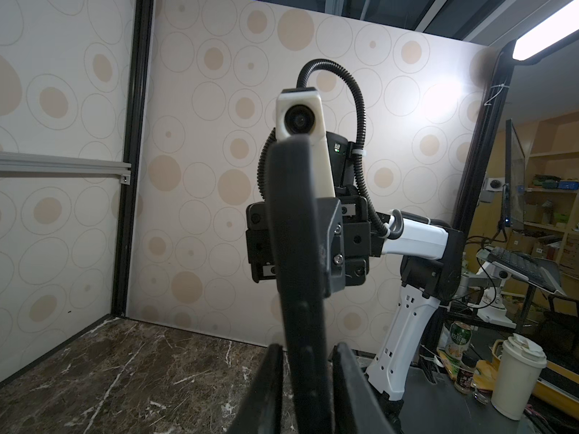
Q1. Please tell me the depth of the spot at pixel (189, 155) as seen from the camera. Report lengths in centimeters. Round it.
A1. 78 cm

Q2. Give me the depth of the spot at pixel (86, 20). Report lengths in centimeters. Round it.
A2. 59 cm

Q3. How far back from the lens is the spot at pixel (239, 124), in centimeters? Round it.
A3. 75 cm

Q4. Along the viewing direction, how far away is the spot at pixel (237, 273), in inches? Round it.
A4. 32 in

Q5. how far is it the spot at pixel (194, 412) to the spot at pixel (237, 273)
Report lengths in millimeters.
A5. 353 mm

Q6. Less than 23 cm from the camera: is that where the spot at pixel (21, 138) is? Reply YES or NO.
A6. NO

